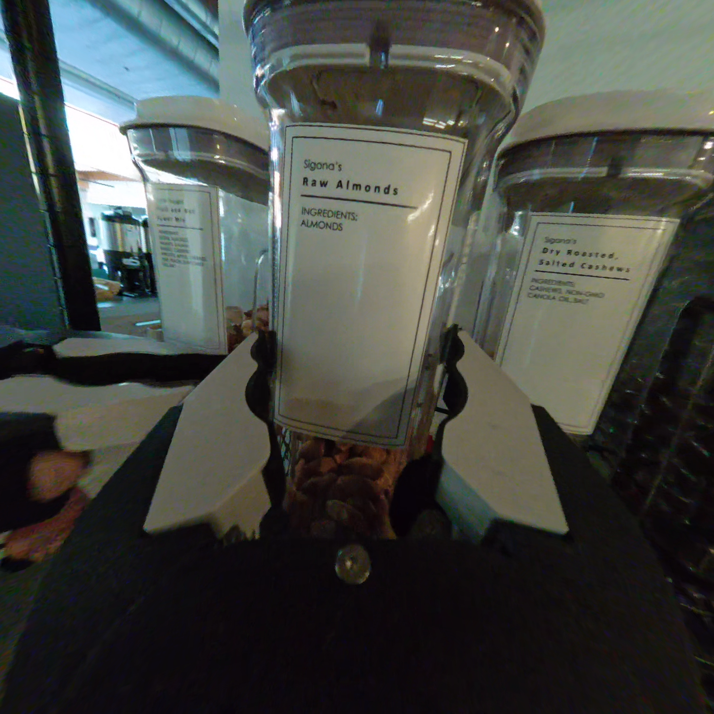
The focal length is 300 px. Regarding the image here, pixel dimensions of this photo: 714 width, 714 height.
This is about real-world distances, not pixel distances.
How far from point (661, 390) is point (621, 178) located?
0.140m

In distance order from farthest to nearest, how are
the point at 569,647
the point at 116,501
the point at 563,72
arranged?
1. the point at 563,72
2. the point at 116,501
3. the point at 569,647

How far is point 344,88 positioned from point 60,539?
8.74 inches

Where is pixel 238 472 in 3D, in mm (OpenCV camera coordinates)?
(-27, 26, 68)

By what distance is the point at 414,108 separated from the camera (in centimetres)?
9.3

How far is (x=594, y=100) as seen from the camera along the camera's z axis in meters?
0.127

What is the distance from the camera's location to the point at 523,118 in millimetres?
147

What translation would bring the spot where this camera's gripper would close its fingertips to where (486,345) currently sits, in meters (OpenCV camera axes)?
(0.083, 0.008, 0.041)

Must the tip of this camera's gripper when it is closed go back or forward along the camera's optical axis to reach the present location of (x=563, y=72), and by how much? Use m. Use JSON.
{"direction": "forward", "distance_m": 0.297}

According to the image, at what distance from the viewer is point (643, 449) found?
0.199 m

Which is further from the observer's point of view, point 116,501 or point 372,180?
point 372,180

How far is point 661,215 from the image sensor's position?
0.452 feet

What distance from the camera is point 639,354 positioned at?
0.724 ft

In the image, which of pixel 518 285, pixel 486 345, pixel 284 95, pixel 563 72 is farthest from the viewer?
pixel 563 72

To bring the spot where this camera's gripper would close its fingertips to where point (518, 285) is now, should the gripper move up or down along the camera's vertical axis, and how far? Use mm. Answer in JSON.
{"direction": "up", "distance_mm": 24}

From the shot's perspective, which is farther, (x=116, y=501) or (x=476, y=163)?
(x=476, y=163)

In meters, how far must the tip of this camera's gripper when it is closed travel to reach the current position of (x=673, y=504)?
0.214

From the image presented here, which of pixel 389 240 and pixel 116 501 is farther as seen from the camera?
pixel 389 240

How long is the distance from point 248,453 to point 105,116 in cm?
431.2

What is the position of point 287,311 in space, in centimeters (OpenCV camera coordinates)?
(-2.7, -1.8, 11.9)

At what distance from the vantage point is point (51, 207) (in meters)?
0.239

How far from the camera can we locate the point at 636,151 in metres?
0.128

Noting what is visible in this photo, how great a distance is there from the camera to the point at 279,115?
102 mm

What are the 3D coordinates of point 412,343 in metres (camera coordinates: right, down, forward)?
(0.022, -0.005, 0.117)

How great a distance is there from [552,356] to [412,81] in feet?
0.474

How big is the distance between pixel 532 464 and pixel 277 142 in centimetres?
12.6

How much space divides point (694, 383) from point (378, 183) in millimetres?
210
